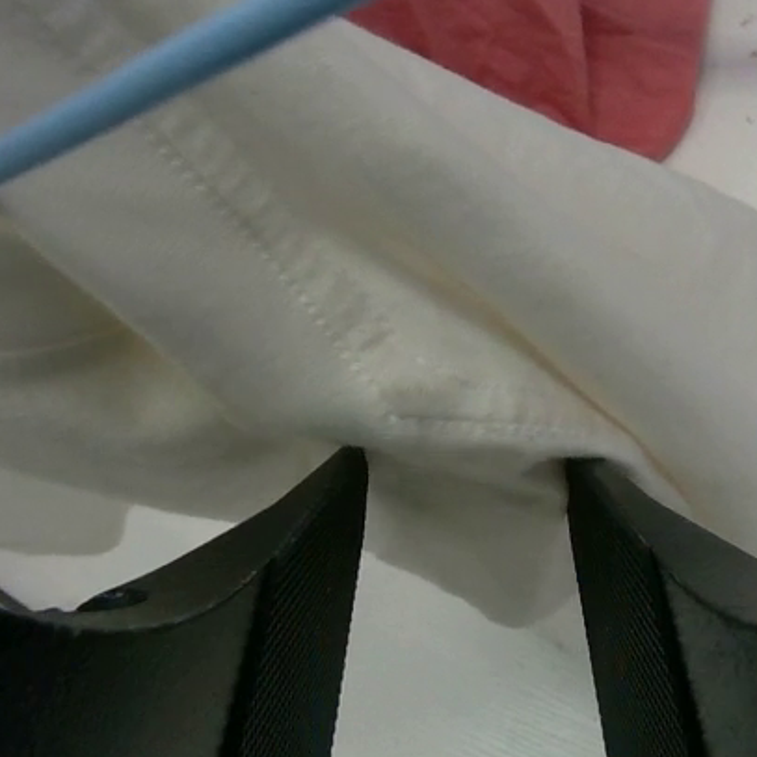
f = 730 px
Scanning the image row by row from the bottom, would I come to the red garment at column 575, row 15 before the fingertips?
No.
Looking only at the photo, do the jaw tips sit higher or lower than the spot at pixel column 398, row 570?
In the photo, the jaw tips appear higher than the spot at pixel column 398, row 570.
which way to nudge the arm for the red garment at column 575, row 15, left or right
right
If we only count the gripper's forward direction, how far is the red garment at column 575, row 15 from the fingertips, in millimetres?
I'd say 333 millimetres.
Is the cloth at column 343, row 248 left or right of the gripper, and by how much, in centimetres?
Maybe 2.0 centimetres to the left.
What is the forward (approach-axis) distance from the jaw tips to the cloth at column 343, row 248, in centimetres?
The cloth at column 343, row 248: 1.2 centimetres.
